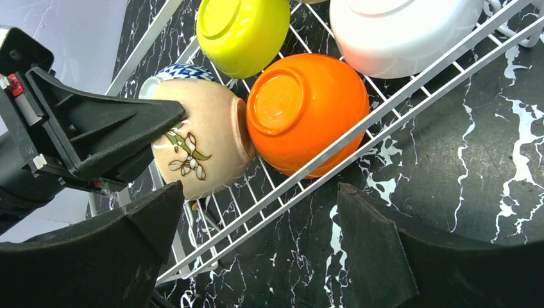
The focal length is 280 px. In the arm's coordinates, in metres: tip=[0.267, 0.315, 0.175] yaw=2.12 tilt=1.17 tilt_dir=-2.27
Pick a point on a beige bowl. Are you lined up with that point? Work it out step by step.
Beige bowl: at (203, 145)
Going straight down, the gripper lands at: (359, 197)
Offset right in the picture ≈ -0.074 m
Offset up in the picture ≈ 0.040 m
Picture right, in the arm's axes = (cos(yaw), sin(yaw)) = (cos(2.12), sin(2.12)) = (-0.522, 0.853)
Picture up, in the arm's axes = (-sin(yaw), cos(yaw)) = (-0.853, -0.522)
Move = offset right × picture right + offset up × picture up = -0.074 × (-0.522, 0.853) + 0.040 × (-0.853, -0.522) = (0.005, -0.084) m
New position = tip + move = (0.267, 0.315) + (0.005, -0.084) = (0.272, 0.231) m
Distance to move = √(0.005² + (-0.084)²) = 0.084 m
Lined up (within 0.02 m)? 0.084 ≥ 0.02, so no
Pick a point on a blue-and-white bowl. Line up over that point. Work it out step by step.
Blue-and-white bowl: at (179, 72)
Going straight down, the gripper lands at: (359, 197)
Offset right in the picture ≈ -0.174 m
Offset up in the picture ≈ 0.151 m
Picture right, in the arm's axes = (cos(yaw), sin(yaw)) = (cos(2.12), sin(2.12)) = (-0.522, 0.853)
Picture up, in the arm's axes = (-sin(yaw), cos(yaw)) = (-0.853, -0.522)
Move = offset right × picture right + offset up × picture up = -0.174 × (-0.522, 0.853) + 0.151 × (-0.853, -0.522) = (-0.038, -0.227) m
New position = tip + move = (0.267, 0.315) + (-0.038, -0.227) = (0.229, 0.088) m
Distance to move = √((-0.038)² + (-0.227)²) = 0.230 m
Lined up before the move (within 0.02 m)? 0.230 ≥ 0.02, so no
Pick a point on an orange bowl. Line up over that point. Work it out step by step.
Orange bowl: at (301, 108)
Going straight down, the gripper lands at: (359, 197)
Offset right in the picture ≈ -0.007 m
Offset up in the picture ≈ 0.064 m
Picture right, in the arm's axes = (cos(yaw), sin(yaw)) = (cos(2.12), sin(2.12)) = (-0.522, 0.853)
Picture up, in the arm's axes = (-sin(yaw), cos(yaw)) = (-0.853, -0.522)
Move = offset right × picture right + offset up × picture up = -0.007 × (-0.522, 0.853) + 0.064 × (-0.853, -0.522) = (-0.051, -0.039) m
New position = tip + move = (0.267, 0.315) + (-0.051, -0.039) = (0.216, 0.276) m
Distance to move = √((-0.051)² + (-0.039)²) = 0.064 m
Lined up before the move (within 0.02 m)? 0.064 ≥ 0.02, so no
